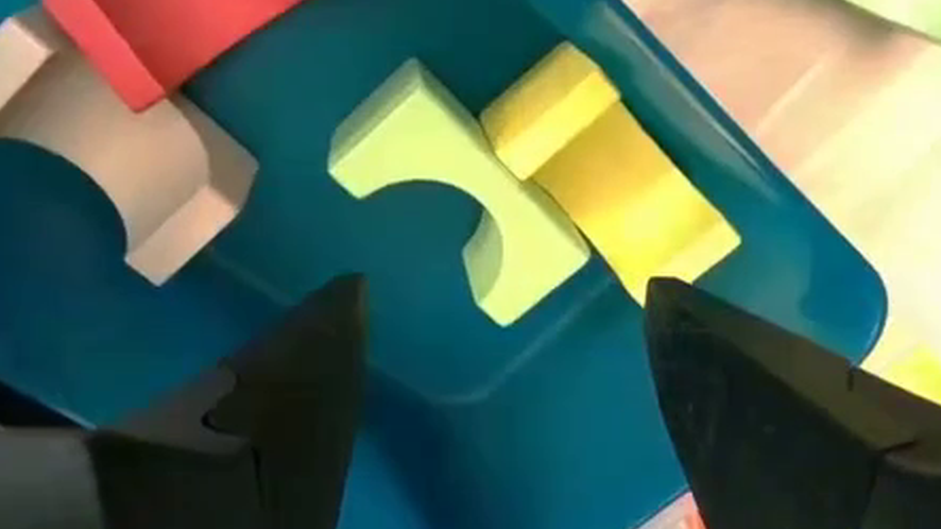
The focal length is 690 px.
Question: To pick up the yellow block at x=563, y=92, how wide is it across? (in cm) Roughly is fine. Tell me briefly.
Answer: About 3 cm.

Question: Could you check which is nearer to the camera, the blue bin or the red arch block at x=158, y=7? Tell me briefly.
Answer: The red arch block is nearer the lens.

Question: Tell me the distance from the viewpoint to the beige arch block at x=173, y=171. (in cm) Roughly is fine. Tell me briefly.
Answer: Estimated at 16 cm.

